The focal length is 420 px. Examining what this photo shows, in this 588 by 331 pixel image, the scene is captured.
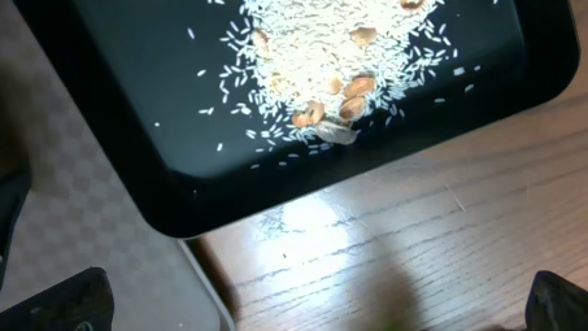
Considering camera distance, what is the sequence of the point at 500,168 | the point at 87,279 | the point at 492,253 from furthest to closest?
the point at 492,253 > the point at 500,168 > the point at 87,279

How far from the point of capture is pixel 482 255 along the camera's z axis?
12.18 inches

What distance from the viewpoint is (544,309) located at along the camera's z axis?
3.15 inches

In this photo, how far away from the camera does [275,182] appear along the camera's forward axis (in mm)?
286

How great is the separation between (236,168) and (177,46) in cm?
8.8

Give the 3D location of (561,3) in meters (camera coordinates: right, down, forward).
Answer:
(0.141, -0.086, 0.211)

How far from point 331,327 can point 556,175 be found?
0.666ft

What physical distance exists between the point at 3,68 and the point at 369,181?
25.2 centimetres

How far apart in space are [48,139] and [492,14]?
0.301 metres

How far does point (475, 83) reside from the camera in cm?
26.3

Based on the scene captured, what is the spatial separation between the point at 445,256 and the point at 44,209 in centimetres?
29.6

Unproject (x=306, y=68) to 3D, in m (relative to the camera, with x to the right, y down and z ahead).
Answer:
(0.008, -0.061, 0.262)

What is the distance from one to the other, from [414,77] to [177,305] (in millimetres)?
246

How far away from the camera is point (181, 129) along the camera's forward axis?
28.5cm

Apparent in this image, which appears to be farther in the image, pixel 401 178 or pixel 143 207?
pixel 401 178

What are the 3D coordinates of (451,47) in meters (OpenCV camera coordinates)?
(0.098, -0.074, 0.256)

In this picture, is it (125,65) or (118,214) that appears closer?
(125,65)

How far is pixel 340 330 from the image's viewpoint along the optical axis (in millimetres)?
340

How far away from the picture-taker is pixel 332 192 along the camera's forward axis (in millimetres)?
299

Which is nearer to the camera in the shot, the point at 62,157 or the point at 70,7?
the point at 70,7

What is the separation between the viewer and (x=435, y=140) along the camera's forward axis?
0.812 feet

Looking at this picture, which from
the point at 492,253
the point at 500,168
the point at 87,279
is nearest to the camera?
the point at 87,279

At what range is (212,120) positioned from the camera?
0.281 meters
